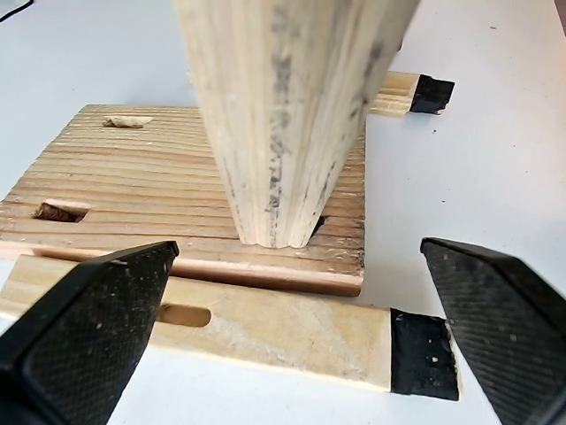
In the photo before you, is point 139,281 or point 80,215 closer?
point 139,281

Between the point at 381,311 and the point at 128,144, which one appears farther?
the point at 128,144

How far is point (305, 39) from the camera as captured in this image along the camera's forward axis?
0.053 metres

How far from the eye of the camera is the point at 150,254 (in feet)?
0.268

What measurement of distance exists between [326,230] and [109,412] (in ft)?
0.353

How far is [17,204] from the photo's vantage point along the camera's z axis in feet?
0.546

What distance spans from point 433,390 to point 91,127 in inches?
10.84

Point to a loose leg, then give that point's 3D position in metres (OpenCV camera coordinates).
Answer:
(247, 320), at (-0.021, 0.044, 0.130)

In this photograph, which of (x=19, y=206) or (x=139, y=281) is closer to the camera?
(x=139, y=281)

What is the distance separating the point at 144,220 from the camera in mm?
153

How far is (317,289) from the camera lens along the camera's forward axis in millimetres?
140

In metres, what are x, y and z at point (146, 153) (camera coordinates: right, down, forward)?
(-0.099, -0.052, 0.185)

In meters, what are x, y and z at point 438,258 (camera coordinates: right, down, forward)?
(0.049, 0.010, 0.089)

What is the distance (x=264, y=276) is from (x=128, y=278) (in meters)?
0.072

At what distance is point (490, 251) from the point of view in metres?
0.073

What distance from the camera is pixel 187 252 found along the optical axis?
0.456 feet

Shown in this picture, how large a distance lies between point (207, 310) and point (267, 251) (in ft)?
0.139

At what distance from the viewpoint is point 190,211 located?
154 millimetres
